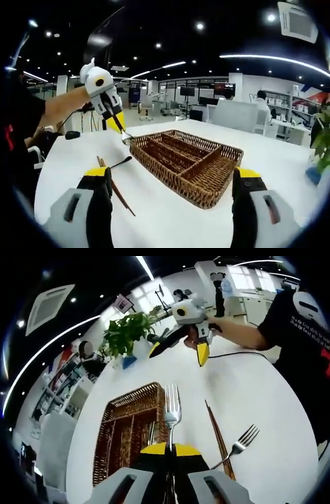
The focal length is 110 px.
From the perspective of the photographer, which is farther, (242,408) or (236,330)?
(236,330)

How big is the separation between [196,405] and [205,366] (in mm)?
153

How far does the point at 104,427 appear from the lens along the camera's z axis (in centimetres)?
32.7

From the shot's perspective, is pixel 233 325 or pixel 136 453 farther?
pixel 233 325

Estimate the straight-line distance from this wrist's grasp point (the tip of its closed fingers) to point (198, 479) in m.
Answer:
0.081

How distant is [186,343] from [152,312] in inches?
155.88

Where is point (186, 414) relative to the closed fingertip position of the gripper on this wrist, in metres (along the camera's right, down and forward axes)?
(0.042, 0.012, 0.149)

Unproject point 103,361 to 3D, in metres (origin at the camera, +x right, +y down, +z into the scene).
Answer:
(-0.871, -0.366, 1.184)

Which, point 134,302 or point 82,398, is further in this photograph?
point 134,302

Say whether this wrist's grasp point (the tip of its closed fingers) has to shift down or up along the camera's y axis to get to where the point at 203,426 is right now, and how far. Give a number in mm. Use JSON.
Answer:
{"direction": "down", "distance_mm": 33}

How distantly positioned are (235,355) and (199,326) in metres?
0.196

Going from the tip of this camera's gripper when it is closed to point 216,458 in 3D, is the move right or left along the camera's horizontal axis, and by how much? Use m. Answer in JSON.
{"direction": "right", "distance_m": 0.095}

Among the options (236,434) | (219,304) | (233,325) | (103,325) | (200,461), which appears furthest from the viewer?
(103,325)

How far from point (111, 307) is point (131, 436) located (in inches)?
218.12

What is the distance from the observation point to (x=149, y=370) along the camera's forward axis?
1.692 ft

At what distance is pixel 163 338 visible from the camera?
0.904 feet

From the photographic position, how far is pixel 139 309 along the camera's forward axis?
3520mm

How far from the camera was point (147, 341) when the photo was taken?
0.672m

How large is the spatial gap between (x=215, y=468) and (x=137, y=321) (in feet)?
2.222

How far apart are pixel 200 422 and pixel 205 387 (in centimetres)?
10.7

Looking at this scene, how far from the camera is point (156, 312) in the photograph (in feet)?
10.193

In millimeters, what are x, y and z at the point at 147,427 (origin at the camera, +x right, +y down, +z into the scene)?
(-65, 107, 289)

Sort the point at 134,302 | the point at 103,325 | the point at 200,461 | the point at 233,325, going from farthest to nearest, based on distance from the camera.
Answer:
the point at 103,325
the point at 134,302
the point at 233,325
the point at 200,461

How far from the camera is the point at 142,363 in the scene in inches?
24.11

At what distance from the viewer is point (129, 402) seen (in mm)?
389

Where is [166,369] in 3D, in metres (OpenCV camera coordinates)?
(-0.020, -0.085, 0.449)

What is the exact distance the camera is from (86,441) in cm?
39.2
